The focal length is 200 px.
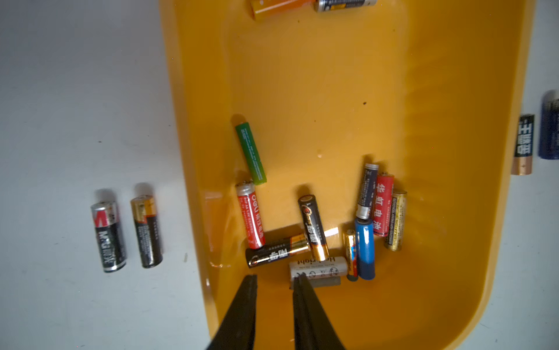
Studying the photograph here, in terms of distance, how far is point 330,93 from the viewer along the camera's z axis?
14.7 centimetres

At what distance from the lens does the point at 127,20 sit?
12.7 centimetres

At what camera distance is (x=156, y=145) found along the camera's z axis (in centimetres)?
14.2

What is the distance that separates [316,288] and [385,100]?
15.4cm

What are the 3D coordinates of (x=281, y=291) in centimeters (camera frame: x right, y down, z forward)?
(0.4, 9.2, 16.1)

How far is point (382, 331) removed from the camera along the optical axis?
0.447 ft

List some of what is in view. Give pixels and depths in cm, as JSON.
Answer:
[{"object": "white battery", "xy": [320, 268], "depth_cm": 15.8}, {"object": "yellow storage box", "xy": [454, 212], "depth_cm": 13.1}]

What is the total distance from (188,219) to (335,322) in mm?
134

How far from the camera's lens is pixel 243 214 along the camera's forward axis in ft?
0.479

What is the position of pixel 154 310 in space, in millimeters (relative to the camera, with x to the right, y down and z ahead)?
(-103, 109, 165)

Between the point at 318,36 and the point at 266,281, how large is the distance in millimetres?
180

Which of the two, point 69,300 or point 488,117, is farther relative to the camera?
point 69,300

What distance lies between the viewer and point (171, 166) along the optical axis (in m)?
0.146

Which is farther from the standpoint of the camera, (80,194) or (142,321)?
(142,321)

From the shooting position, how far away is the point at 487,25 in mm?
103

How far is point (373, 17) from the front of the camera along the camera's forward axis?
141 mm

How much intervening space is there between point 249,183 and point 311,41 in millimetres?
105
